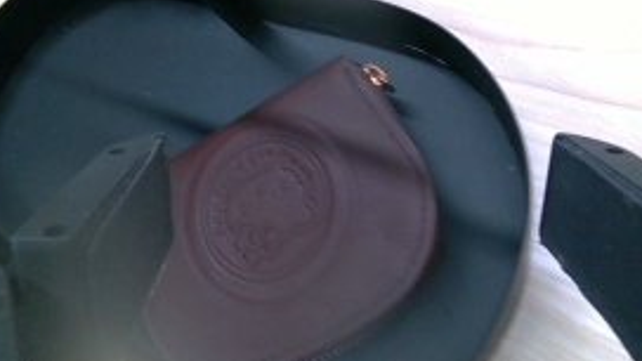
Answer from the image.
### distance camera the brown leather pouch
0.160 m

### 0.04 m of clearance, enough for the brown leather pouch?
no

